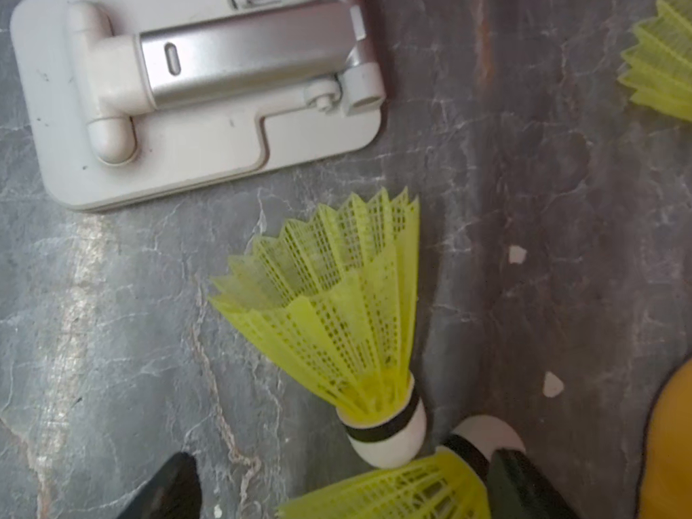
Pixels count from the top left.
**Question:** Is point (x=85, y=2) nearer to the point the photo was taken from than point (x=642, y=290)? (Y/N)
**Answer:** Y

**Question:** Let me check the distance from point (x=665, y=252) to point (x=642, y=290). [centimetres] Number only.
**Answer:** 1.8

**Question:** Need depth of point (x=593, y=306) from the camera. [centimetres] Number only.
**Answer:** 18.0

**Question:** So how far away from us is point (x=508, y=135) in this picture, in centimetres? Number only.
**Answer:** 17.3

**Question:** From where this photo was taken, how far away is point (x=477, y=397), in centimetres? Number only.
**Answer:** 17.5

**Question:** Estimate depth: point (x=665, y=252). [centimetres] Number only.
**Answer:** 18.4

